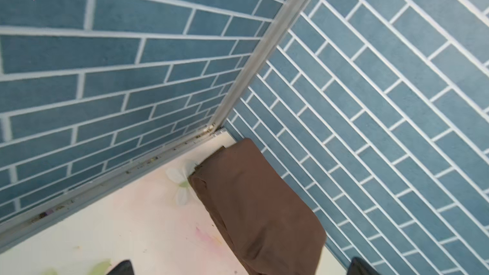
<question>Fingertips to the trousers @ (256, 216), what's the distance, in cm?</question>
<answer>About 40.0 cm from the trousers @ (256, 216).</answer>
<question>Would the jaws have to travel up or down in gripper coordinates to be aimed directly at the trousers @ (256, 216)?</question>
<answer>Go down.</answer>
